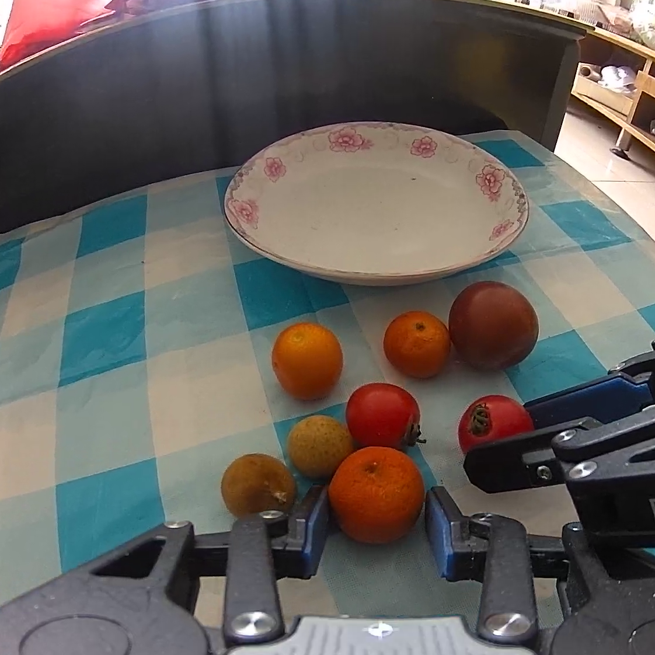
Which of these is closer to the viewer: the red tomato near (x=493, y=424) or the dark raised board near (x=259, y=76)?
It looks like the red tomato is nearer.
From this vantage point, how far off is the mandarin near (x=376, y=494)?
Roughly 13.5cm.
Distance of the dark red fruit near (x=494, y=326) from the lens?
It's 18.2cm away.
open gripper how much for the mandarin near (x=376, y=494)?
Around 3.2cm across.
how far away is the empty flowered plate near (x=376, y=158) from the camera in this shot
It's 28.8cm away.
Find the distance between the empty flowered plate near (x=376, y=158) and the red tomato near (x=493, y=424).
Looks like 23.3cm.
